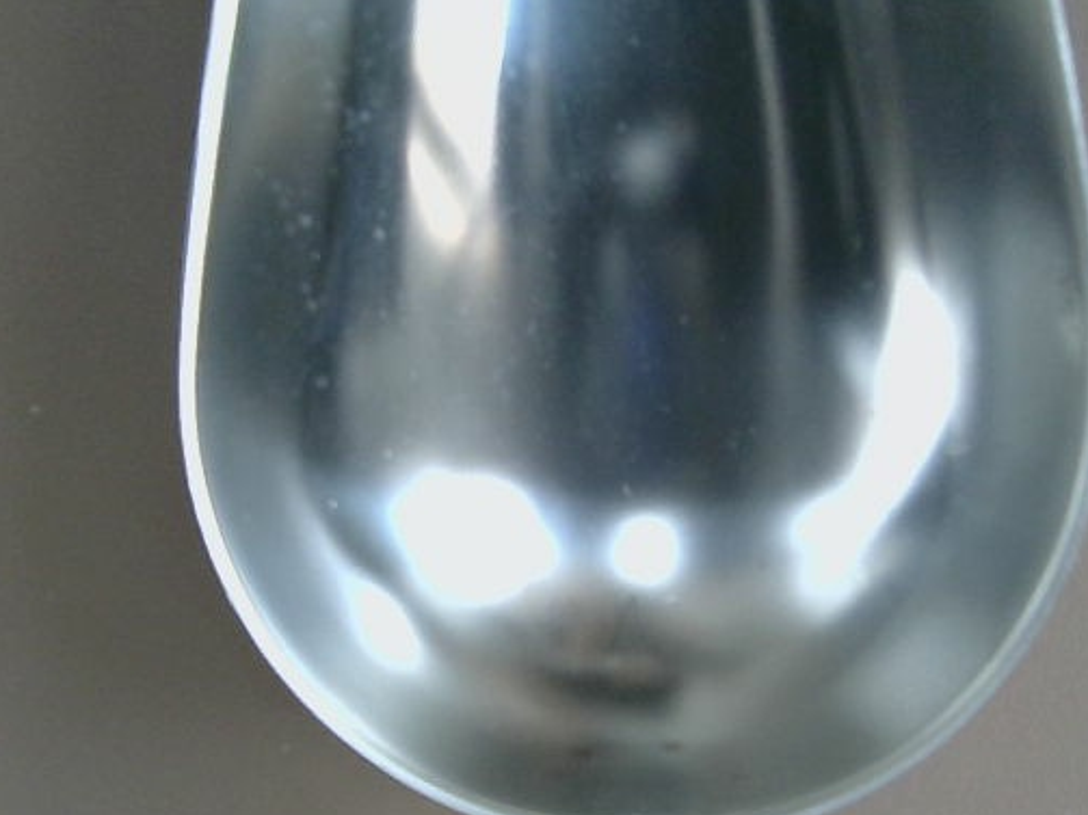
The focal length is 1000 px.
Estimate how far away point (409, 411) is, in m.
0.128
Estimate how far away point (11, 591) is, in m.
0.173
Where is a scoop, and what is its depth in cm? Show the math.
Pixel: (643, 353)
Edge pixels: (197, 513), (1084, 513)
Size in pixels = 1084 - 197 = 887 px
Physical size ≈ 11.6 cm
Distance from the camera = focal length × physical size / size in pixels = 1000 × 11.6 / 887 = 13.1 cm
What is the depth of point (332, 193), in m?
0.127
